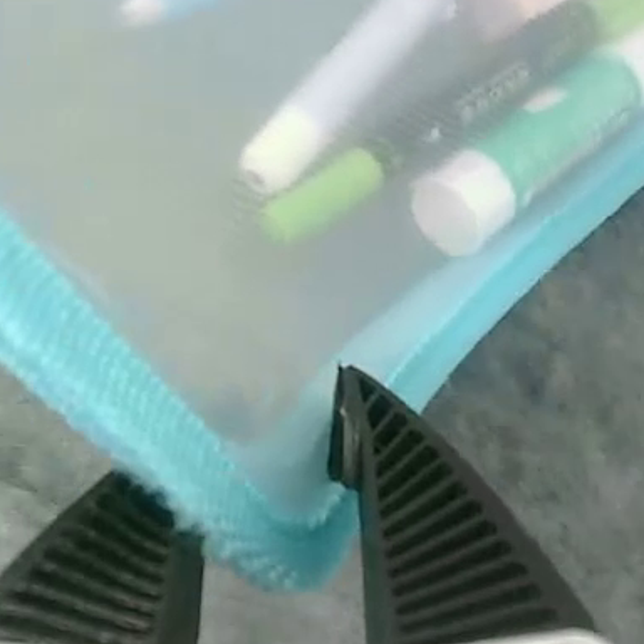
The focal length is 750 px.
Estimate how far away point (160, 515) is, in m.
0.102
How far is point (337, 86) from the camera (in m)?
0.168
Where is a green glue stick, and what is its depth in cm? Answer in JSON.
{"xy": [468, 197], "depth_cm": 17.6}
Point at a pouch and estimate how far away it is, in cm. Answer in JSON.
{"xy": [203, 150], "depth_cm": 15.1}
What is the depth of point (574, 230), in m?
0.188
